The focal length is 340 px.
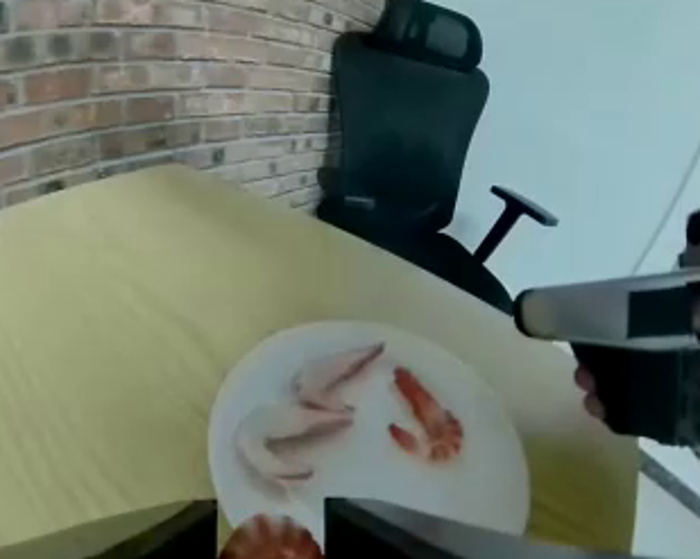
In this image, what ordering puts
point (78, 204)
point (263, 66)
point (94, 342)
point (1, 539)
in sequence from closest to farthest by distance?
1. point (1, 539)
2. point (94, 342)
3. point (78, 204)
4. point (263, 66)

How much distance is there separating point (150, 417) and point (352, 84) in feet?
3.387

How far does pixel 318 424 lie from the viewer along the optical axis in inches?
5.98

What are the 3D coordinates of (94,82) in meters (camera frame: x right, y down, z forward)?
(-0.405, -0.354, 0.441)

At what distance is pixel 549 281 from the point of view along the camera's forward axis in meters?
1.229

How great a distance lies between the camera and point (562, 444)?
18.4 cm

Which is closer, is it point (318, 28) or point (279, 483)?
point (279, 483)

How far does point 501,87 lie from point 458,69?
17.6 cm

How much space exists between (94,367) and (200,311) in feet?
0.252

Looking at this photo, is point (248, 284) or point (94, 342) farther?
point (248, 284)

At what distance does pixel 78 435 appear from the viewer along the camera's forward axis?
0.114m

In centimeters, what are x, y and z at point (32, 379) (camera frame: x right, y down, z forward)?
(-16.8, 5.0, 12.8)

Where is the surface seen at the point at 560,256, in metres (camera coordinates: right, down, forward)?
(0.753, -0.094, 1.186)

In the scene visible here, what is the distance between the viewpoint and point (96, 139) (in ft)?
1.595

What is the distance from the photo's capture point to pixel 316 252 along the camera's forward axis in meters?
0.304

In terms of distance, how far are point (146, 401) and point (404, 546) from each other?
139 mm

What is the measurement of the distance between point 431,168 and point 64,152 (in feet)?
3.309

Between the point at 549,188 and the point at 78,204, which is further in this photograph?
the point at 549,188

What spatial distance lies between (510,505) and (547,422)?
83 millimetres

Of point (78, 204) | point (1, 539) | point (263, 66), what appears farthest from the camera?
point (263, 66)

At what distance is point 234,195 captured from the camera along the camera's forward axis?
382 mm

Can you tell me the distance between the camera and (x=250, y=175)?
880 millimetres

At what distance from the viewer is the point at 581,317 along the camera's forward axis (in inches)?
5.90
